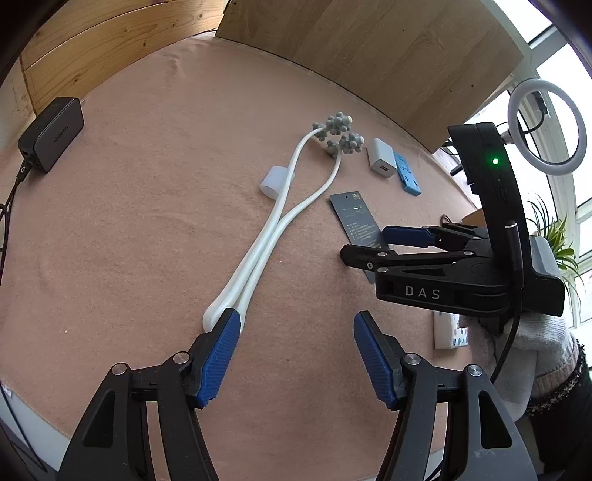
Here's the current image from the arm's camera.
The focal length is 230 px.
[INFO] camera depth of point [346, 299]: 18.1 cm.
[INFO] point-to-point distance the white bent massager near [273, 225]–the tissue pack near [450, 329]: 21.5 cm.
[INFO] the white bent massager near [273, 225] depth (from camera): 15.9 cm.
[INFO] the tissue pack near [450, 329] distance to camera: 19.8 cm.
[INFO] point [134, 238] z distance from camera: 12.5 cm.
